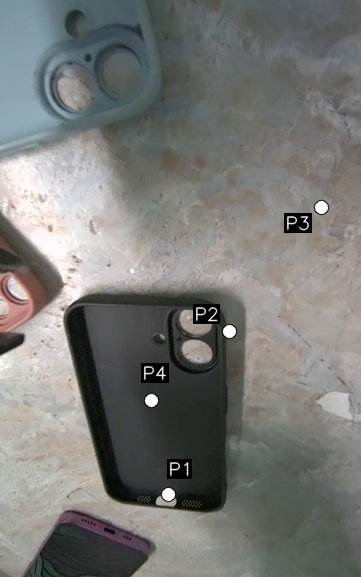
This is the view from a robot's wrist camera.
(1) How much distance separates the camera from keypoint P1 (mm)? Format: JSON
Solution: {"estimate_mm": 199}
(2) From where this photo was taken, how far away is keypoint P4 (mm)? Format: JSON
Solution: {"estimate_mm": 170}
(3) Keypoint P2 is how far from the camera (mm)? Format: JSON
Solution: {"estimate_mm": 148}
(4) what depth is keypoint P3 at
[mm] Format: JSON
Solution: {"estimate_mm": 121}
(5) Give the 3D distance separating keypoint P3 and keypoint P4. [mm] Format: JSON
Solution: {"estimate_mm": 127}
